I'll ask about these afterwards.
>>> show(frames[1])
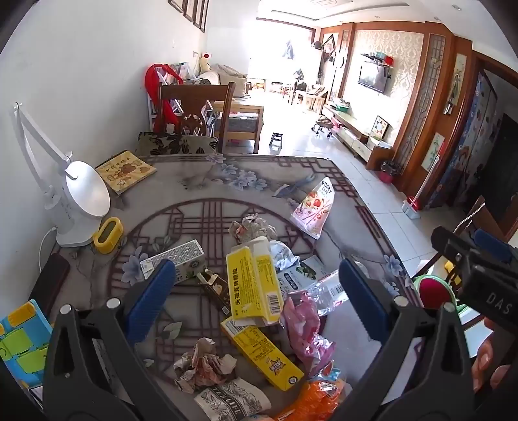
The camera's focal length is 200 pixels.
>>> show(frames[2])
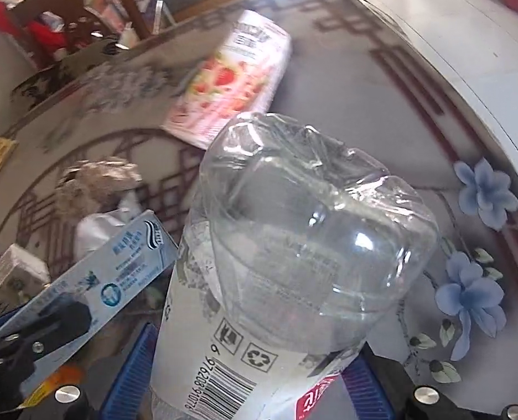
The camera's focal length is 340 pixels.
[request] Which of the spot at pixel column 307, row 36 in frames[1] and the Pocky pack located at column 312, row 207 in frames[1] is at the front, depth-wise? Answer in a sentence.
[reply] Pretty sure it's the Pocky pack located at column 312, row 207 in frames[1].
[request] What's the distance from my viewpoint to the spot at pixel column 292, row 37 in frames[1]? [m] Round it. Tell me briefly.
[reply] Close to 3.6 m.
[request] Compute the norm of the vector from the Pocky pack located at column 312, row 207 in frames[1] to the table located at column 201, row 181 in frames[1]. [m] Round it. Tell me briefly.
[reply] About 0.3 m, straight-line.
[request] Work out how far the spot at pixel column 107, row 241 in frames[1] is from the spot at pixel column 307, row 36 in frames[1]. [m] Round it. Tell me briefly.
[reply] 5.7 m or so.
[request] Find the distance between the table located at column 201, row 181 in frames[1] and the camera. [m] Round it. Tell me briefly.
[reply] 0.5 m.
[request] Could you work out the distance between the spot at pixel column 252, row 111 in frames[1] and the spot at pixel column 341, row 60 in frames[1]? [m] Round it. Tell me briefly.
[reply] Just about 2.9 m.
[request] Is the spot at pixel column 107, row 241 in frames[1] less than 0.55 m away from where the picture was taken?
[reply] yep
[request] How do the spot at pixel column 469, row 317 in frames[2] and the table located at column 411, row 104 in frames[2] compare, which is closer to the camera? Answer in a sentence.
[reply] The spot at pixel column 469, row 317 in frames[2] is nearer the lens.
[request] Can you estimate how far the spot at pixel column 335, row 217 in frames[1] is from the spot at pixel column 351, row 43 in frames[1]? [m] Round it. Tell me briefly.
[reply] 4.2 m or so.
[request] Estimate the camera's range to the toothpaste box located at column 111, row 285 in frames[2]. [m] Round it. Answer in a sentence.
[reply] That's 0.2 m.
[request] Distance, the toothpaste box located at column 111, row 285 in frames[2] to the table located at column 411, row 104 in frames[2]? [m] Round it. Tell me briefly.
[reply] roughly 0.3 m
